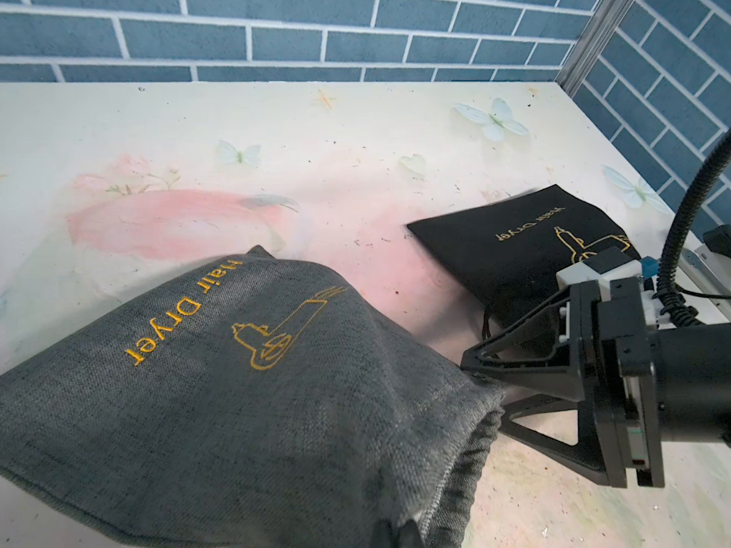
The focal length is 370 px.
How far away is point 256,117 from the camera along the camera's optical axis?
430 mm

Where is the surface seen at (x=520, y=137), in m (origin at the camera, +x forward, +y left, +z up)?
(0.542, -0.227, 0.183)

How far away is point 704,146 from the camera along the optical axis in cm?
54.0

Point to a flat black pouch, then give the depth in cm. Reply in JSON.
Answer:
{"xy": [524, 247], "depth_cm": 32.9}

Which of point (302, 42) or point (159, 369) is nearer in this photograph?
point (159, 369)

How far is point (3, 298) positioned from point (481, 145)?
497 millimetres

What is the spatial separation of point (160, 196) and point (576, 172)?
52.1 centimetres

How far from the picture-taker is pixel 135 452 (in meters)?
0.19

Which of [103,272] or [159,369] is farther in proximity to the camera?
[103,272]

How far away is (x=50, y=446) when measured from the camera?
19.5 centimetres

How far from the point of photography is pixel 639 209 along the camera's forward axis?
1.695 feet

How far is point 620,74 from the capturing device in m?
0.63

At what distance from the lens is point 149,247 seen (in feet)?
1.04

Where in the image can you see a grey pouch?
(221, 395)

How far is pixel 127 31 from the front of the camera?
1.299 ft

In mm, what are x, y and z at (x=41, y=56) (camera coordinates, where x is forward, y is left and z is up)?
(382, 289, 181)

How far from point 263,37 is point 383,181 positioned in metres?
0.20

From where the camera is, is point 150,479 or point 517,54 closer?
point 150,479

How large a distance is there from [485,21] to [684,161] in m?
0.37
